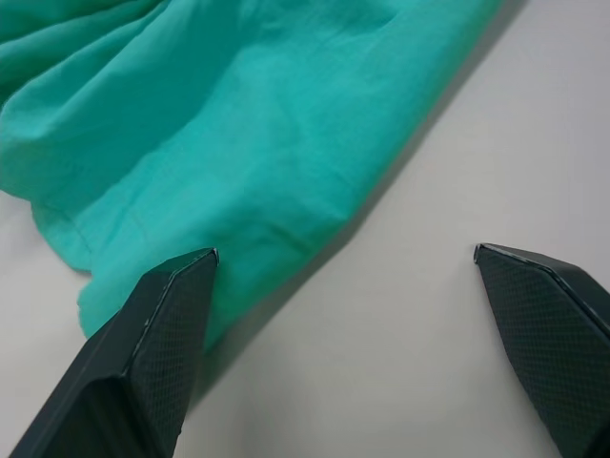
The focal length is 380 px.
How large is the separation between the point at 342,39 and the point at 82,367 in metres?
0.113

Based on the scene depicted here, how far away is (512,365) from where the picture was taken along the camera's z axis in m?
0.086

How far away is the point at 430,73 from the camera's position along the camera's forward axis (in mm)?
103

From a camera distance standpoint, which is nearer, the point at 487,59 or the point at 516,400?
the point at 516,400

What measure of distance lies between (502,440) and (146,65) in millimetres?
155

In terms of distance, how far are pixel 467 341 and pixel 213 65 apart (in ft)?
0.406

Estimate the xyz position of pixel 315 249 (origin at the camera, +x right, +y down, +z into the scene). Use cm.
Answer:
(0.3, 0.6, 10.8)

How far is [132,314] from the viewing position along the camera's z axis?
6.5cm

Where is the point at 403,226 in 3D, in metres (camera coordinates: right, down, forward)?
(0.028, 0.000, 0.108)

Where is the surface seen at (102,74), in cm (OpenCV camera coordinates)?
(-6.9, -5.2, 12.5)

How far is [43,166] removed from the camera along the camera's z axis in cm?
13.2

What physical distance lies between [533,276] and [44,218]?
0.548ft

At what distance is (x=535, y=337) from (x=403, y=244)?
0.132ft

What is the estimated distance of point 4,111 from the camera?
0.426 ft

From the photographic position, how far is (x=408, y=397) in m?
0.091

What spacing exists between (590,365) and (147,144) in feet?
0.471

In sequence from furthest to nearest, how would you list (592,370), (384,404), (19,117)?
(19,117), (384,404), (592,370)

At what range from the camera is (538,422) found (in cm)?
8.1

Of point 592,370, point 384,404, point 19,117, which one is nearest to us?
point 592,370

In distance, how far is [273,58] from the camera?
128mm

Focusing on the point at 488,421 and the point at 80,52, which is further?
the point at 80,52

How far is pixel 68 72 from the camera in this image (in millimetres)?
135
